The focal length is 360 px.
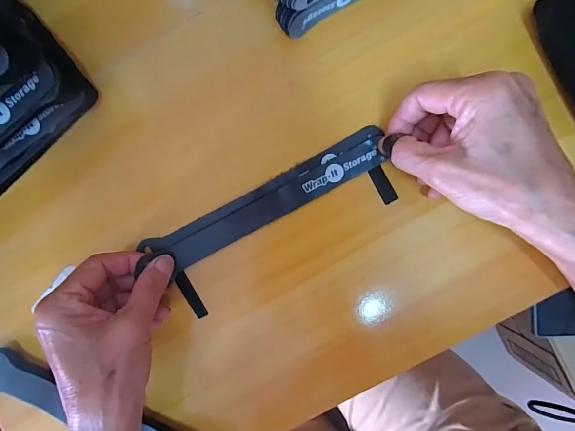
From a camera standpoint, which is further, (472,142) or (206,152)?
(206,152)

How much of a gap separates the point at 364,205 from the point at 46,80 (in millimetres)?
216

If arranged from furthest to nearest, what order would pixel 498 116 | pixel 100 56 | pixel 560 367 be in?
pixel 560 367 > pixel 100 56 > pixel 498 116

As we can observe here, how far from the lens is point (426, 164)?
0.207 meters

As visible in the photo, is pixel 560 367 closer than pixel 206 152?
No

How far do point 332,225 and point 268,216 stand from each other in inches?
1.84

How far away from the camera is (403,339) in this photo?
0.264 meters

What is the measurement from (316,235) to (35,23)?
23.9 centimetres

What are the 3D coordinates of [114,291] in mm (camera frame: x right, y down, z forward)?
(-122, 54, 242)

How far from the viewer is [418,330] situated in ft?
0.865

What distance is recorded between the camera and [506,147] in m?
0.191

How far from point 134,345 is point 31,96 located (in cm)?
15.9

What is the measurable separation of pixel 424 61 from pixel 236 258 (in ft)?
0.635

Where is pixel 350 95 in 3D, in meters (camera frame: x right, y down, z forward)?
(0.044, -0.086, 0.257)

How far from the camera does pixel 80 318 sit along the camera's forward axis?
0.199 metres

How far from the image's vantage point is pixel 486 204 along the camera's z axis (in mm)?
198

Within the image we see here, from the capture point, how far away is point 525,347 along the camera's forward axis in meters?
0.685

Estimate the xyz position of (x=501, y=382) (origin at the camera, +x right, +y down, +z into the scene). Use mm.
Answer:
(465, 366, 807)

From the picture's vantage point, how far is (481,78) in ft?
0.639

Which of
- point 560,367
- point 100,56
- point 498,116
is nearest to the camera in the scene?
point 498,116

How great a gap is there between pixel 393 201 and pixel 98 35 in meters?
0.245

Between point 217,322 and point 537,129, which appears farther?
point 217,322

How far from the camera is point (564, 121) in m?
0.263
